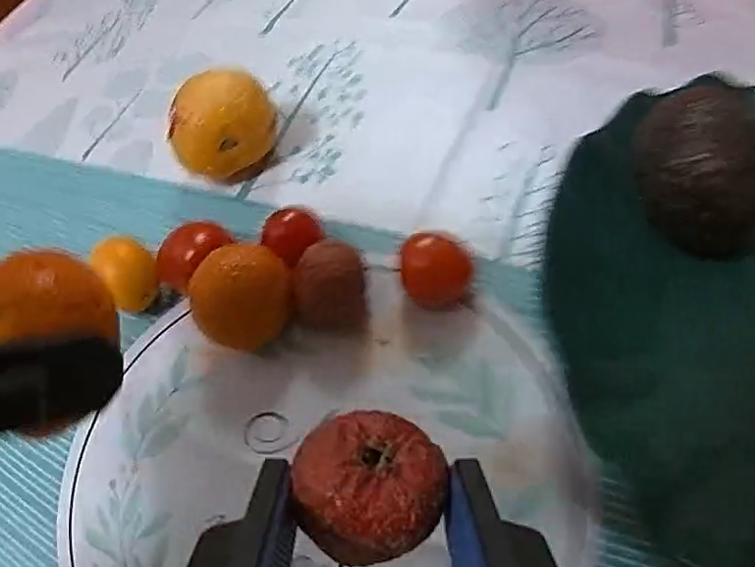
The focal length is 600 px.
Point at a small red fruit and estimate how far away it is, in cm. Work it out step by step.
Pixel: (435, 266)
Opposite edges: (436, 233), (436, 308)
Size in the image = 308 - 233 = 75 px
Actual size ~ 2.7 cm
Depth = focal length * actual size / size in the image = 600 * 2.7 / 75 = 21.6 cm
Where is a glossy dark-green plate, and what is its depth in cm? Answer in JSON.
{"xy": [724, 386], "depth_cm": 18.0}
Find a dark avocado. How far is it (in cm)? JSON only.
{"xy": [702, 146], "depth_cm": 17.7}
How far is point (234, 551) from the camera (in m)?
0.086
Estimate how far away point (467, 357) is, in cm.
21.1
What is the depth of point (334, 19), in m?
0.340
